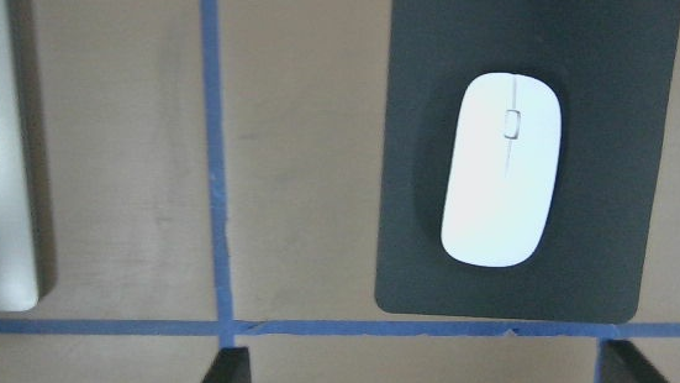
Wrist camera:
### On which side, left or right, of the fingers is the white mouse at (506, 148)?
right

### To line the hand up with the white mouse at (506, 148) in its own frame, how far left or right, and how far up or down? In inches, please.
2.3 inches right, then 1.6 inches up

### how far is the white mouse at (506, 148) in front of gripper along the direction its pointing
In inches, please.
about 6.4 inches

